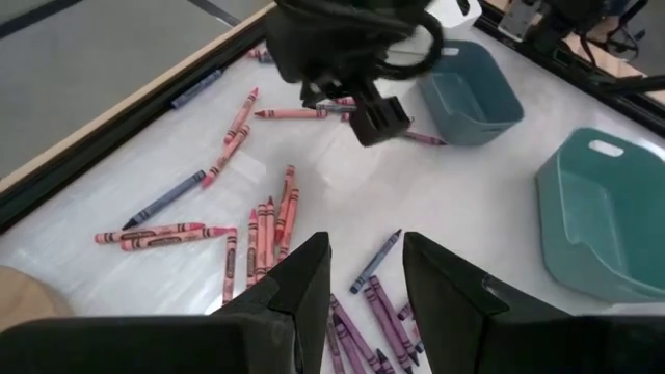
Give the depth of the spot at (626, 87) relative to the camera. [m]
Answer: 0.596
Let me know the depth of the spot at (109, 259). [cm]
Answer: 29.5
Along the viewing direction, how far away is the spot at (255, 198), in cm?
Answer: 35.8
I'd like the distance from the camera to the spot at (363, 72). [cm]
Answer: 29.3
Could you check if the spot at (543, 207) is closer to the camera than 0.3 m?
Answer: no
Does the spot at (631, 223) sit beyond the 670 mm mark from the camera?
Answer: no
